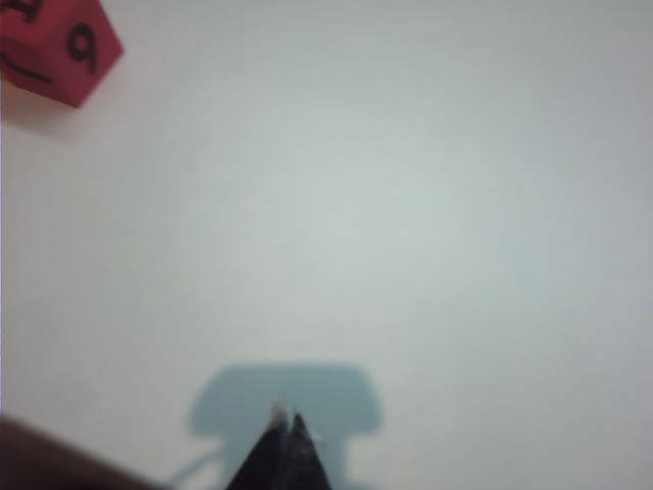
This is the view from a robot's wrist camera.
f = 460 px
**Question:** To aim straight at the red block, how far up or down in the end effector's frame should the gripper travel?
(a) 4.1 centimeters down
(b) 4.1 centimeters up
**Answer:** b

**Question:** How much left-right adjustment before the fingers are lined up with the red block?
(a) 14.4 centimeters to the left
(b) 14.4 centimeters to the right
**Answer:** a

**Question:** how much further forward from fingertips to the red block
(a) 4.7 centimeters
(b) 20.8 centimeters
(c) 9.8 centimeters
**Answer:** b

